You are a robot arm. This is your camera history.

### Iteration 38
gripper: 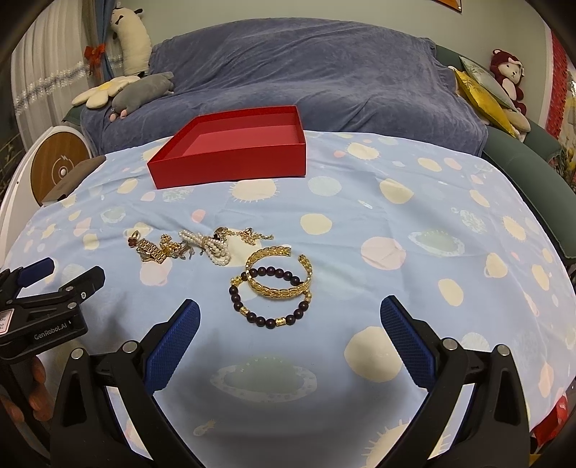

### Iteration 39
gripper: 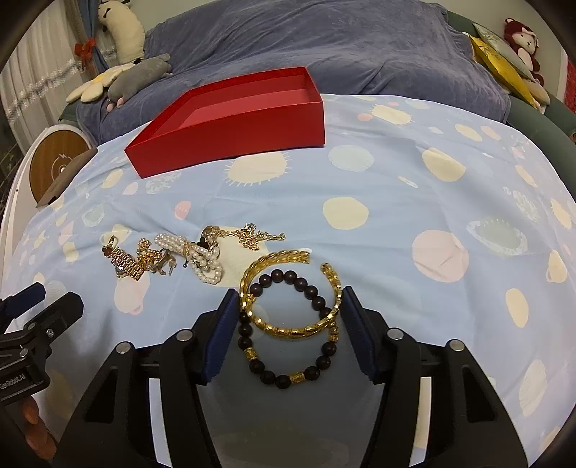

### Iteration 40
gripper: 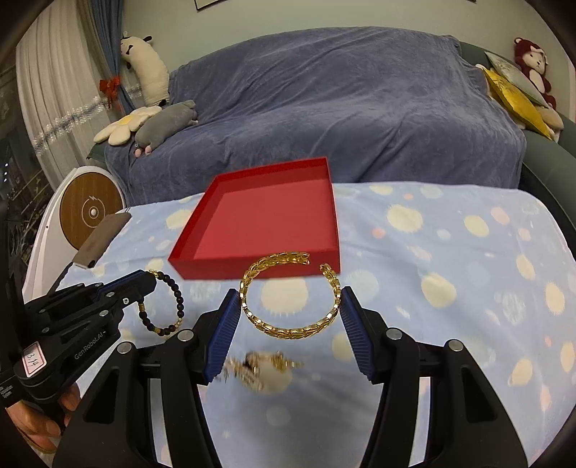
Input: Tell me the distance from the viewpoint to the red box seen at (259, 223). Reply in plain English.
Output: From the lens, the red box seen at (259, 223) is about 378mm away.
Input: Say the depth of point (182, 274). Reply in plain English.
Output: The distance from the camera to point (182, 274) is 305mm.
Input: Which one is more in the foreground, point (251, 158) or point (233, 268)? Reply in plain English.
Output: For point (251, 158) versus point (233, 268), closer to the camera is point (233, 268).
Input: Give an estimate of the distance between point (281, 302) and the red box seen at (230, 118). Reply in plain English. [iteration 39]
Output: Point (281, 302) and the red box seen at (230, 118) sit about 175mm from each other.
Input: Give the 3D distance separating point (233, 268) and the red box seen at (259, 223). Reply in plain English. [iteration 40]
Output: The distance from point (233, 268) to the red box seen at (259, 223) is 118mm.
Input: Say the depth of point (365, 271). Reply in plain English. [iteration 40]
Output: Relative to the camera, point (365, 271) sits at a depth of 270mm.
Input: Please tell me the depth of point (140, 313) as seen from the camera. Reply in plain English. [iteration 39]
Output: Point (140, 313) is at a depth of 127mm.
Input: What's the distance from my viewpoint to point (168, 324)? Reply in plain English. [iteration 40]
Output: The depth at point (168, 324) is 255mm.
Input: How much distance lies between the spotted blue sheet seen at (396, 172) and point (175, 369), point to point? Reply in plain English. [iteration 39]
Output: The spotted blue sheet seen at (396, 172) and point (175, 369) are 217mm apart.
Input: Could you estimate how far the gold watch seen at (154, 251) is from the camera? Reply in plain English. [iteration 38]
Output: Seen from the camera, the gold watch seen at (154, 251) lies at a depth of 209mm.
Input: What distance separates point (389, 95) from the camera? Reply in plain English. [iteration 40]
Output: The depth of point (389, 95) is 831mm.
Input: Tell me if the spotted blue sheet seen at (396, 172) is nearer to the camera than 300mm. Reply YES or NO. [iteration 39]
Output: YES
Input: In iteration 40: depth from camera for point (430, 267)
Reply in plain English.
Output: From where the picture was taken, point (430, 267) is about 238mm away.
